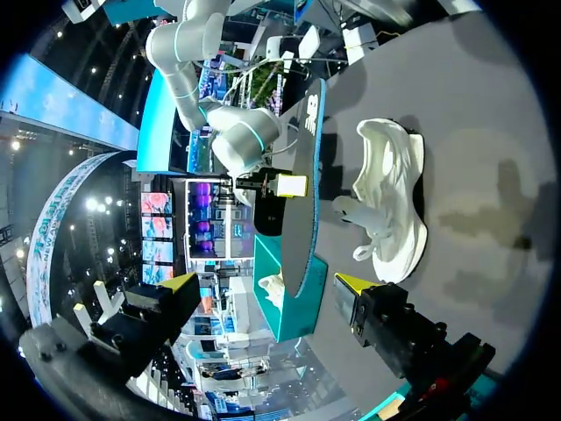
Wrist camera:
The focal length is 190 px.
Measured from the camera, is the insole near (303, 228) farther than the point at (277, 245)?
Nope
